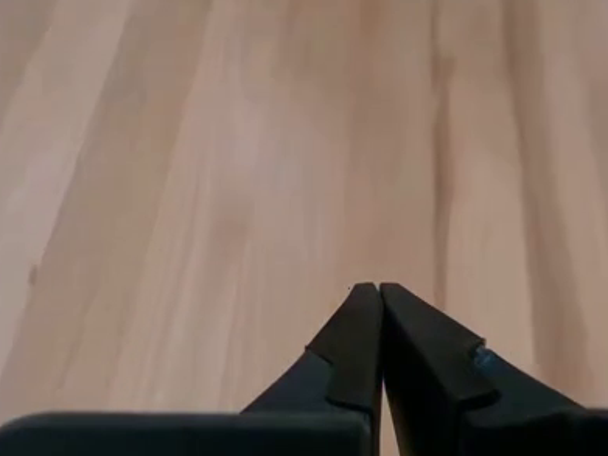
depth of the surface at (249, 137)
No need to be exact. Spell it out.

Twenty-eight centimetres

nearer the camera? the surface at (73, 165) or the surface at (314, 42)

The surface at (73, 165)

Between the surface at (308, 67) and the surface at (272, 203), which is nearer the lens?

The surface at (272, 203)

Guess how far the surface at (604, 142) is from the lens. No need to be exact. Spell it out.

Twenty-nine centimetres

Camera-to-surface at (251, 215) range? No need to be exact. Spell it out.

Twenty-six centimetres

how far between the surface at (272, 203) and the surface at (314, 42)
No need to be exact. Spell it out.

Twelve centimetres

